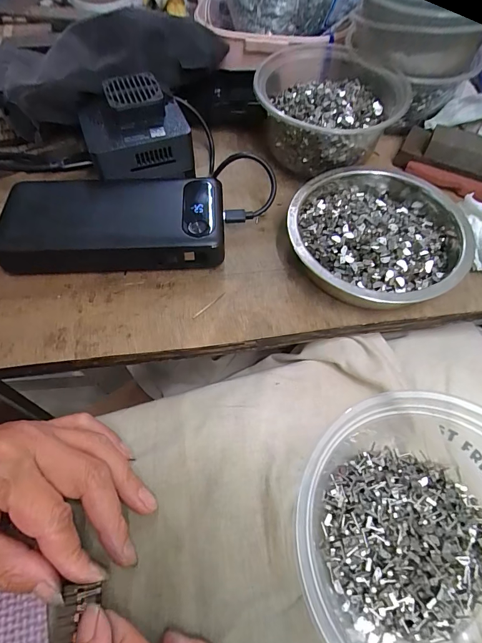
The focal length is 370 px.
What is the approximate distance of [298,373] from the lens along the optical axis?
26.5 centimetres

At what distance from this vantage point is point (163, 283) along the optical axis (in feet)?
0.849

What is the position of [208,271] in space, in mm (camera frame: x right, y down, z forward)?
(-23, -36, 264)

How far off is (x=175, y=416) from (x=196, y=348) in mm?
48

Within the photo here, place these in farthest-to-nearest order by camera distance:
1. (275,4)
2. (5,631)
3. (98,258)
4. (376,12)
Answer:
(275,4) > (376,12) > (98,258) > (5,631)

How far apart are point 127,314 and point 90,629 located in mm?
164

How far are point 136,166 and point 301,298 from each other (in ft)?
0.533

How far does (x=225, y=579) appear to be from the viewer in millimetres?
194

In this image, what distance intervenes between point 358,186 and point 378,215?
0.056 m

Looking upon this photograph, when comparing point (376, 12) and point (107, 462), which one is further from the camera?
point (376, 12)

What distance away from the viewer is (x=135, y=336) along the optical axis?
239 millimetres

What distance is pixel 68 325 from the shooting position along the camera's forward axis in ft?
0.794

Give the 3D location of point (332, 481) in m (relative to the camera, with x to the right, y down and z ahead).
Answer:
(0.054, 0.094, 0.217)

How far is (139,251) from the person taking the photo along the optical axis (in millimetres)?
246

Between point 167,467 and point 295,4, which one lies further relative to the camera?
point 295,4

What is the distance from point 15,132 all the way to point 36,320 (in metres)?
0.190

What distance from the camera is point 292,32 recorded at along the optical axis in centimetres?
33.1

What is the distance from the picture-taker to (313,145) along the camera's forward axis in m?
0.273

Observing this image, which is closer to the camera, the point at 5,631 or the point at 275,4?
the point at 5,631

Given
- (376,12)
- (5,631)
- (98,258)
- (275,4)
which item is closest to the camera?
(5,631)

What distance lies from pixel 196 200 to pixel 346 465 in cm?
20.2

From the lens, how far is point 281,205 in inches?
11.86

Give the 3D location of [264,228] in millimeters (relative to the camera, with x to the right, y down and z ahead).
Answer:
(18, -73, 287)
